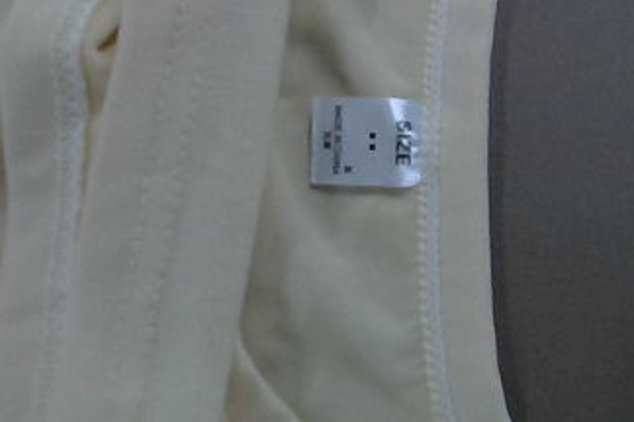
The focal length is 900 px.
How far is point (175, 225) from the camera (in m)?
0.19
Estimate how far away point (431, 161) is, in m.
0.20
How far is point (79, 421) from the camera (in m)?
0.19
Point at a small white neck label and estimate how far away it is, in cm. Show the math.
Position in the image: (364, 137)
Edge pixels: (312, 141), (419, 141)
Span in the image = 419 − 312 = 107 px
Real span ≈ 2.4 cm
Distance from the camera = focal length × real span ÷ span in the image = 900 × 2.4 ÷ 107 = 20.2 cm
